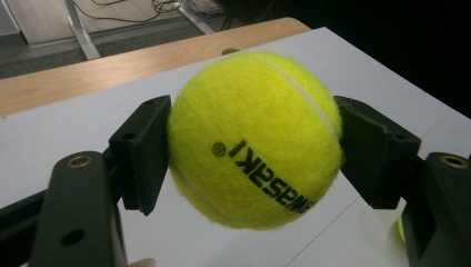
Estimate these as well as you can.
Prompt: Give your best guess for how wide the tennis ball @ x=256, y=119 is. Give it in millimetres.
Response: It measures about 65 mm.

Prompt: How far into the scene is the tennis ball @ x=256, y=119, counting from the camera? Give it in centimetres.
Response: About 8.0 cm.

